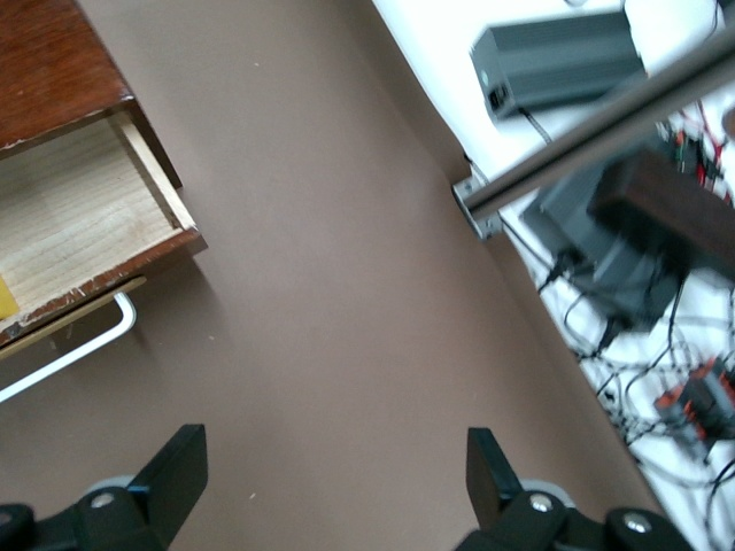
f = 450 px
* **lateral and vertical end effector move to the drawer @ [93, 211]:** Left: 23.5 cm / up: 9.1 cm.
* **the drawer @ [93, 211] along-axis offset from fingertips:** 24.6 cm.
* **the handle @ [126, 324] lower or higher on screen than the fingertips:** Higher.
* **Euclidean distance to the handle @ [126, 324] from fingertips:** 28.1 cm.
